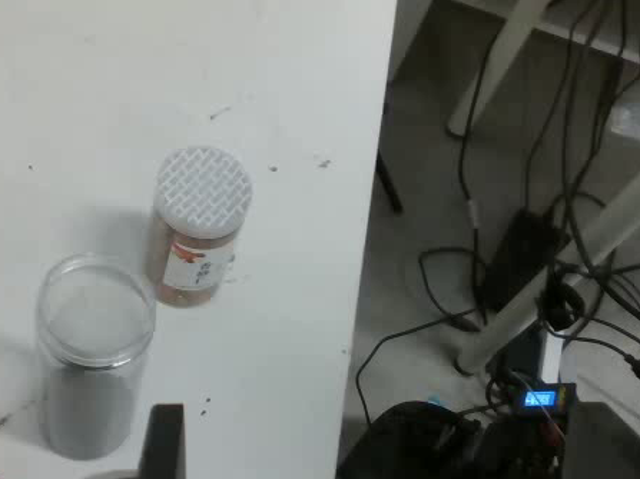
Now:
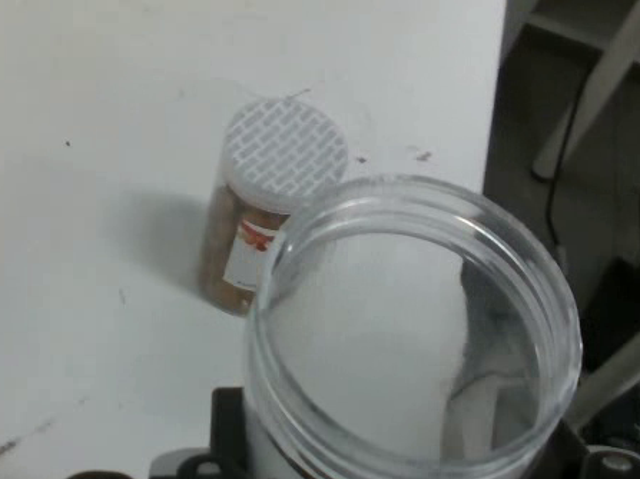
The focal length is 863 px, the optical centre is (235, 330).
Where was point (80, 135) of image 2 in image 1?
[41, 159]
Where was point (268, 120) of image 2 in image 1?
[189, 165]
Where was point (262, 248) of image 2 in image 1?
[191, 261]
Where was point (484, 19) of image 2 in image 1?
[377, 34]
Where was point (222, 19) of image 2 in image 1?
[154, 46]
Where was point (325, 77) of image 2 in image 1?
[243, 96]
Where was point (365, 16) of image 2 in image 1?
[276, 37]
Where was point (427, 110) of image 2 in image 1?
[327, 121]
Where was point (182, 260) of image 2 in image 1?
[130, 263]
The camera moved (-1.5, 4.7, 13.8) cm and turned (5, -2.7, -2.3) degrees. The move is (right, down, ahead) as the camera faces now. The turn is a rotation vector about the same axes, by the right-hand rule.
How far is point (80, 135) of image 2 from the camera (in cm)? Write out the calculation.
In image 1: (41, 159)
Lens distortion: small
Without the rotation = (41, 159) rotated by (-5, 2.7, 2.3) degrees = (91, 231)
Disparity in y = 231 − 135 = 96 px
Pixels from centre = 231 − 330 = -99 px
Depth = (focal length × move down − pixels from centre × move ahead) / disparity = (863 × 4.7 − (-99) × 13.8) / 96 = (4056.1 − (-1366.2)) / 96 = 5422.3 / 96 = 56.5 cm
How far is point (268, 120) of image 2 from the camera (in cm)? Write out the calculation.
In image 1: (189, 165)
Lens distortion: small
Without the rotation = (189, 165) rotated by (-5, 2.7, 2.3) degrees = (235, 241)
Disparity in y = 241 − 120 = 121 px
Pixels from centre = 241 − 330 = -89 px
Depth = (focal length × move down − pixels from centre × move ahead) / disparity = (863 × 4.7 − (-89) × 13.8) / 121 = (4056.1 − (-1228.2)) / 121 = 5284.3 / 121 = 43.7 cm
